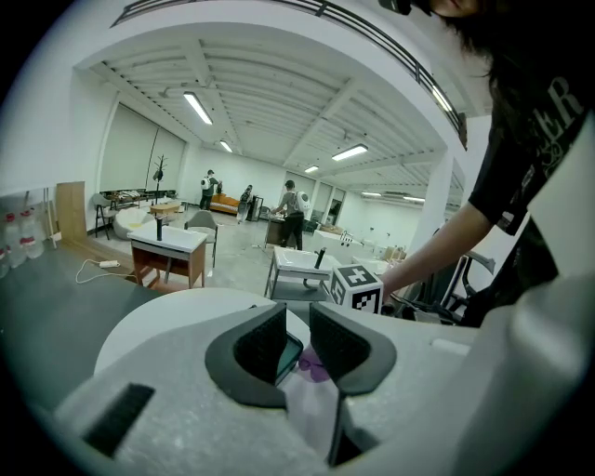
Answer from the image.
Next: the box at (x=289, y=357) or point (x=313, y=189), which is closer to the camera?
The box at (x=289, y=357).

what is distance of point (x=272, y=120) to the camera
2.50 metres.

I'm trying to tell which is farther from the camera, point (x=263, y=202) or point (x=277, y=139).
Point (x=263, y=202).

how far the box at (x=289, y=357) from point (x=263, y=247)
3.19 metres.

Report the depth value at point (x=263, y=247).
3.29 metres.

